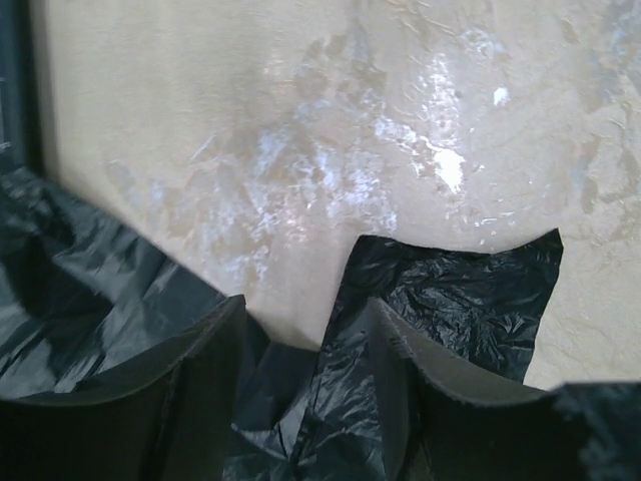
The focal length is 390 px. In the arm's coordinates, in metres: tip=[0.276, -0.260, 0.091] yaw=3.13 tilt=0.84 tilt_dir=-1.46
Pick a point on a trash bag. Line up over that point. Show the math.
Trash bag: at (451, 301)
Going straight down, the gripper lands at: (328, 285)
Error right in the image ≈ 0.068 m
Error up in the image ≈ -0.008 m
Image right, in the arm's axes = (cos(yaw), sin(yaw)) = (cos(3.13), sin(3.13)) = (-1.000, 0.012)
Image up, in the arm's axes = (-sin(yaw), cos(yaw)) = (-0.012, -1.000)
Move = error right × image right + error up × image up = 0.068 × (-1.000, 0.012) + (-0.008) × (-0.012, -1.000) = (-0.068, 0.009) m
New position = tip + move = (0.276, -0.260) + (-0.068, 0.009) = (0.208, -0.251) m
Length of the move = √((-0.068)² + 0.009²) = 0.069 m
Already lined up (within 0.02 m)? 0.069 ≥ 0.02, so no
